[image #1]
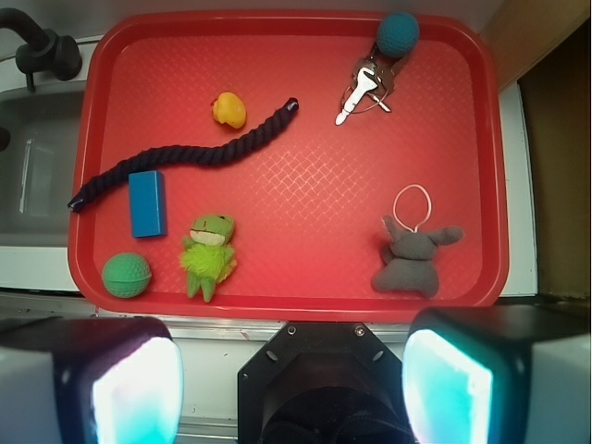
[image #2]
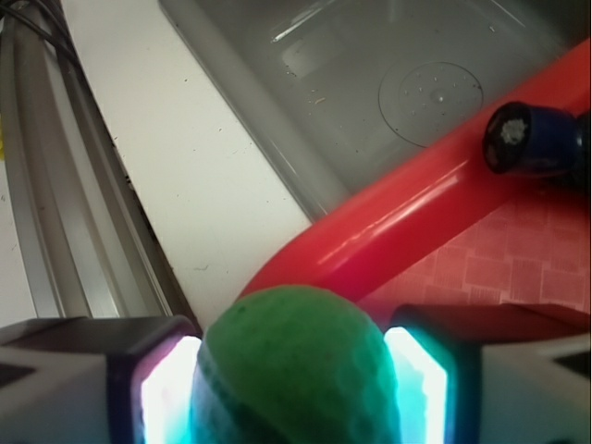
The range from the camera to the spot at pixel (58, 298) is 8 cm.
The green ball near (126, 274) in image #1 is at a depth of 26 cm.
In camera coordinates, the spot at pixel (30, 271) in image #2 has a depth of 8 cm.
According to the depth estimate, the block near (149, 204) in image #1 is 28 cm from the camera.
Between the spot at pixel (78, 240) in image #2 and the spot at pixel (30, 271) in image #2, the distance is 2 cm.
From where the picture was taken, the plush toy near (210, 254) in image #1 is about 27 cm away.
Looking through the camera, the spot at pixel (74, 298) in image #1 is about 30 cm away.
